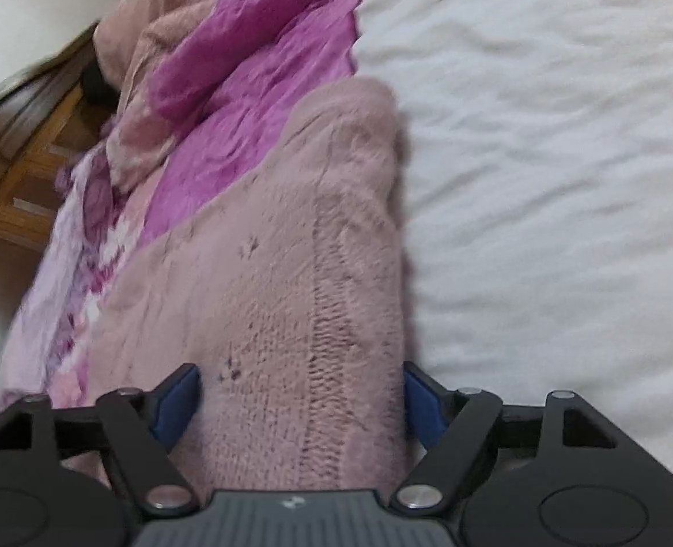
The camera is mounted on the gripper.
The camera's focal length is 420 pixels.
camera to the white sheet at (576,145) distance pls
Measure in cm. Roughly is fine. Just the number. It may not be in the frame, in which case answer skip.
14
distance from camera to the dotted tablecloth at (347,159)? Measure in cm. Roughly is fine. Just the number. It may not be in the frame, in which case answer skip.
skip
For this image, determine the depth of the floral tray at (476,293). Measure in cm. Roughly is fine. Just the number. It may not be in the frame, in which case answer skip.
skip
